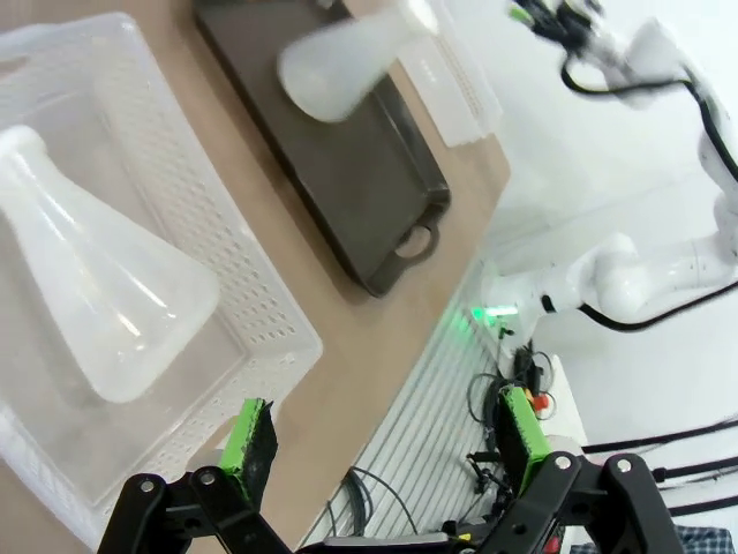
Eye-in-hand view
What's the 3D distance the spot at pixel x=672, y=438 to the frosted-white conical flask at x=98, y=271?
about 126.3 centimetres
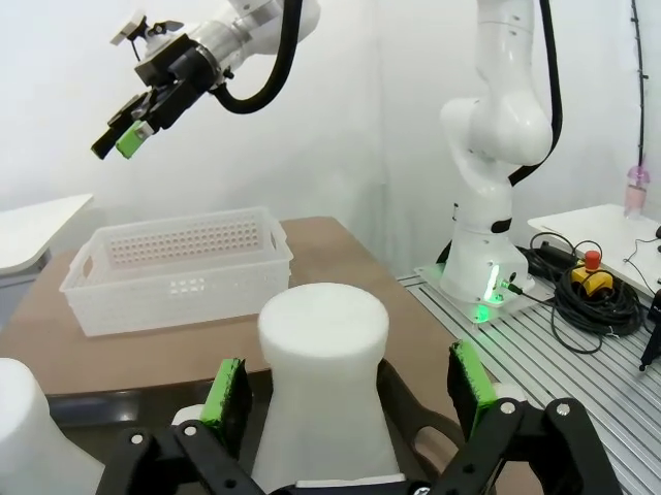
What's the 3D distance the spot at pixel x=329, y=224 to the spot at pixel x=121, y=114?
about 44.4 centimetres
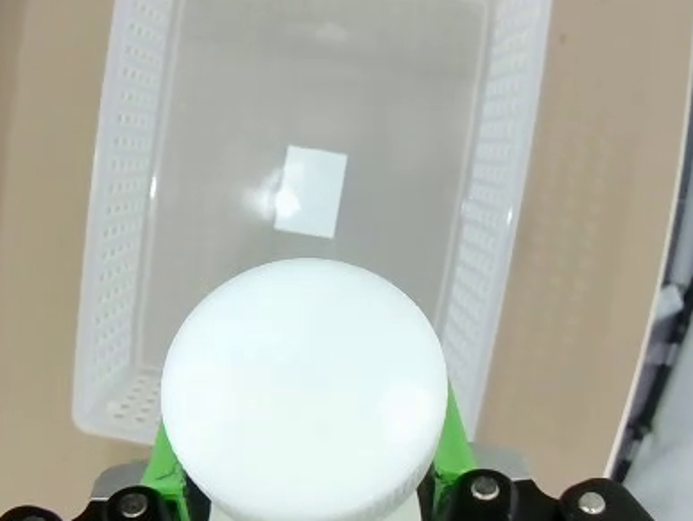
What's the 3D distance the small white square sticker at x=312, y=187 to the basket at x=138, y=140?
about 10.4 centimetres
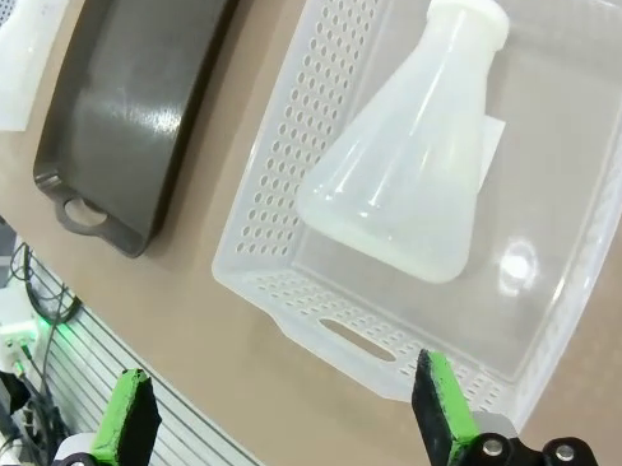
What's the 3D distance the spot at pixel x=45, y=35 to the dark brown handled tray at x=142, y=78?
about 29.0 centimetres
